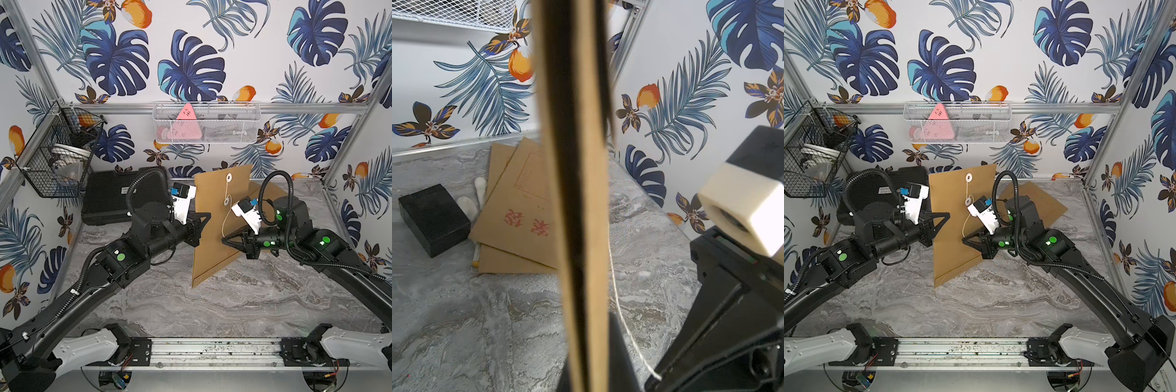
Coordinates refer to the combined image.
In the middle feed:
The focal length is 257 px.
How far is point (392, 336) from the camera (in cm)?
34.2
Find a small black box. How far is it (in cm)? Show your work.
Pixel: (435, 220)
Opposite edges: (416, 192), (454, 245)
Size in the image = √((454 - 416)² + (245 - 192)²) = 65 px
True size ≈ 10.8 cm
Distance from the camera = focal length · true size / size in the image = 257 · 10.8 / 65 = 42.7 cm
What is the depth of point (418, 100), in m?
0.505
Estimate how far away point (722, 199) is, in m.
0.109
